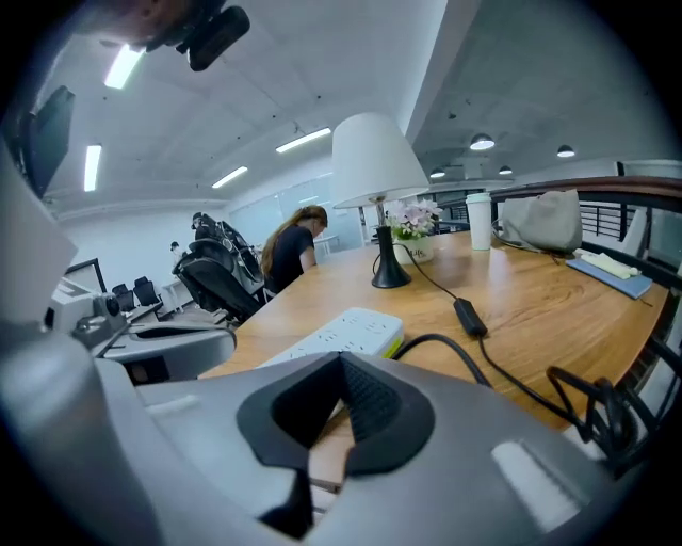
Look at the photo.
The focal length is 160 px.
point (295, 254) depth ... 77 centimetres.
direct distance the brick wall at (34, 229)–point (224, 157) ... No brick wall in view.
